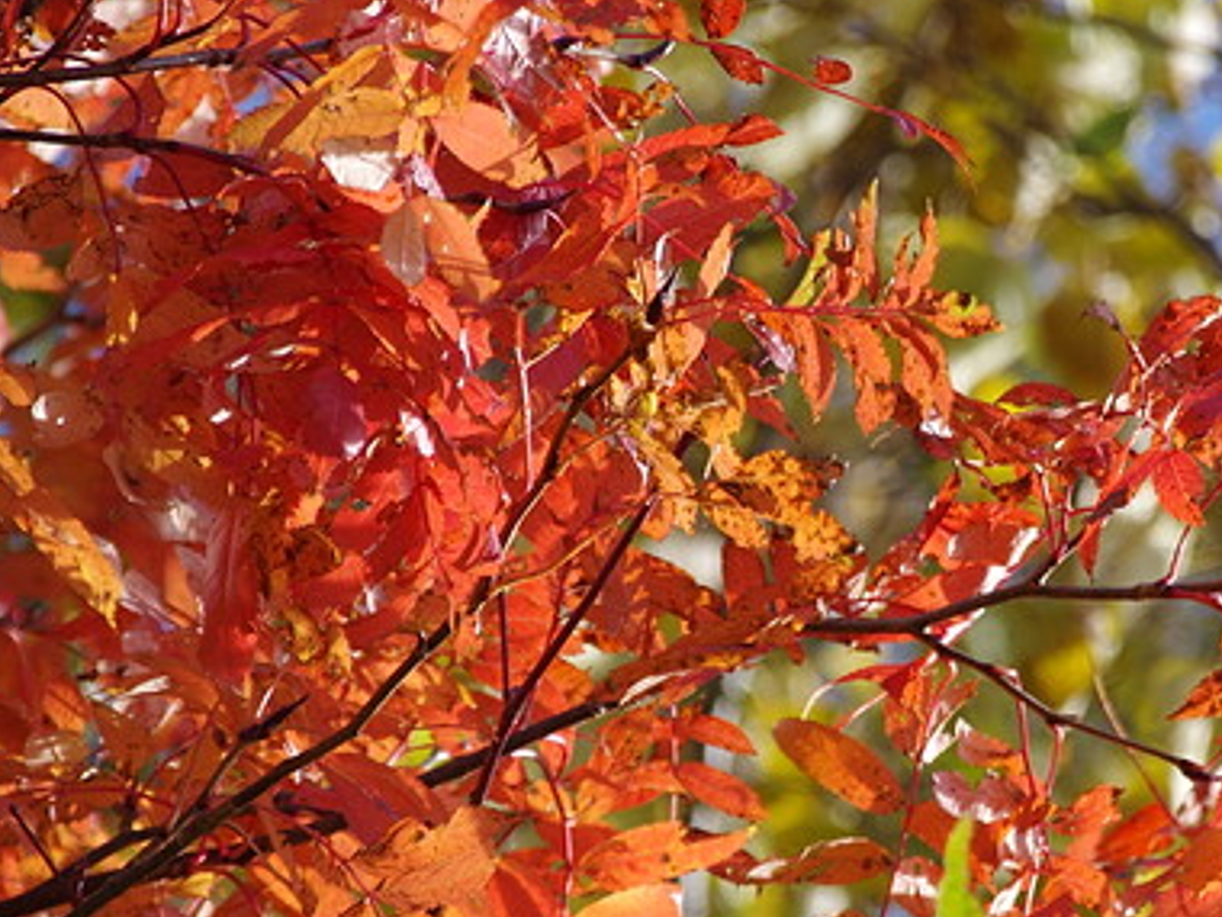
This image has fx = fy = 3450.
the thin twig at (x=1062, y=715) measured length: 82 mm
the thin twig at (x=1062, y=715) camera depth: 900 mm
